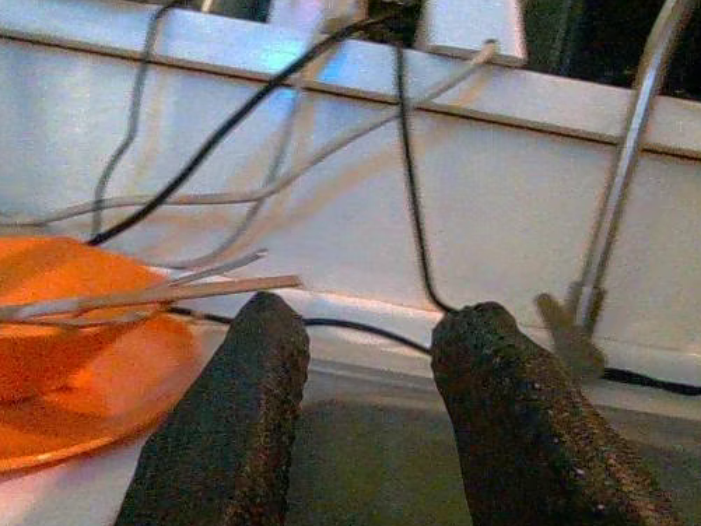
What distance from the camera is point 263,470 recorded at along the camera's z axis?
0.065 m

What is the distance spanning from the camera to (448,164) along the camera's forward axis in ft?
1.485

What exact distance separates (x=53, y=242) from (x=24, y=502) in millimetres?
213

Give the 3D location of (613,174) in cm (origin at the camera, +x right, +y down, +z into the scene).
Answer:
(19.0, -6.4, 40.9)

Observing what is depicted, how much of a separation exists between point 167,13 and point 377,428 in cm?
33.9

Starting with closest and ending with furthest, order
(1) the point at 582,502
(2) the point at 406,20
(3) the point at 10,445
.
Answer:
(1) the point at 582,502, (3) the point at 10,445, (2) the point at 406,20

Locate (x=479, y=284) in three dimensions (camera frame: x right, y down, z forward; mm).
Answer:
(108, 18, 474)

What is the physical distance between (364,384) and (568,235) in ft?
0.698

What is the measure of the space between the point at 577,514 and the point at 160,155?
44.0cm

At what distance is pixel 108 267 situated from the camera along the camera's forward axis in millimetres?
366

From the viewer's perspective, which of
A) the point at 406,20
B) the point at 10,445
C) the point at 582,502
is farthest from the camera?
the point at 406,20

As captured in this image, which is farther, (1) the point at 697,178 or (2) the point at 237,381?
(1) the point at 697,178

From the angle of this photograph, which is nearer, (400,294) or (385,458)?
(385,458)

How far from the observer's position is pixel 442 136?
1.475 ft

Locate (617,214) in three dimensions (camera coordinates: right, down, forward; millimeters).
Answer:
(194, -35, 412)

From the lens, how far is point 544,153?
454 millimetres

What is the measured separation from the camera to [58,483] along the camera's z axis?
22.8 cm

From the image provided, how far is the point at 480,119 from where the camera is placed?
0.453 m

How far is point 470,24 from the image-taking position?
1.311ft

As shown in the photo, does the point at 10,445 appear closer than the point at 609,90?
Yes

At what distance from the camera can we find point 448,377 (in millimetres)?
101

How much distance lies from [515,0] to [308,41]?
0.149 metres

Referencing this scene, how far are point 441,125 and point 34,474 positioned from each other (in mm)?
360
